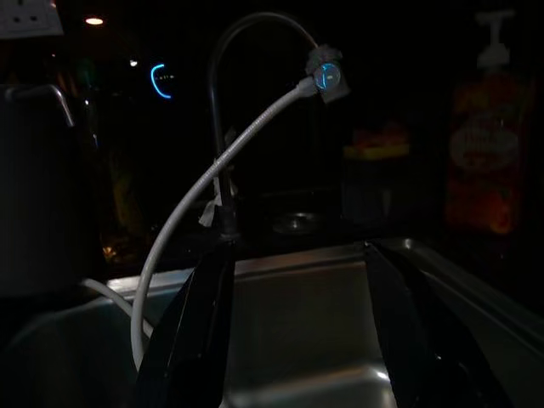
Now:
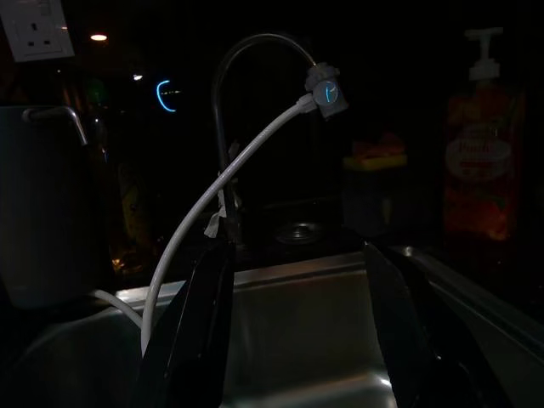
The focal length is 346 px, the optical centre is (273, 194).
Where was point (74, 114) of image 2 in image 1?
[59, 93]
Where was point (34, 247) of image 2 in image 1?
[20, 234]
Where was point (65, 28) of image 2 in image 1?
[53, 5]
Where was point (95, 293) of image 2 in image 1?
[85, 282]
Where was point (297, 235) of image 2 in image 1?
[295, 225]
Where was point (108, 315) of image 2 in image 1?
[99, 305]
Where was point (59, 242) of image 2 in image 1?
[47, 229]
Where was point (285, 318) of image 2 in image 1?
[281, 310]
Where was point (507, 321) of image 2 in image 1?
[511, 317]
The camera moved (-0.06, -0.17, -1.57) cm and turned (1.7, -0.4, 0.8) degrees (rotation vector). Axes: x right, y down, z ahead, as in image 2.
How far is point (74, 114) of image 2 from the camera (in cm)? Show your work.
Same point in image 1: (59, 93)
Lens distortion: small
Corrected for the turn = (59, 93) rotated by (-1.7, 0.4, -0.8) degrees = (63, 107)
Parallax in x = 63 − 74 = -11 px
Pixels from centre = 63 − 273 = -210 px
Depth = (focal length × move right − pixels from centre × move ahead) / parallax = (346 × (-0.06) − (-210) × (-1.57)) / (-11) = (-20.76 − 329.7) / (-11) = -350.46 / (-11) = 31.9 cm
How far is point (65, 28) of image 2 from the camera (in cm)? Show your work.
Same point in image 1: (53, 5)
Lens distortion: small
Corrected for the turn = (53, 5) rotated by (-1.7, 0.4, -0.8) degrees = (57, 22)
Parallax in x = 57 − 65 = -8 px, too small to triangulate
Estimated depth ≈ 47.5 cm
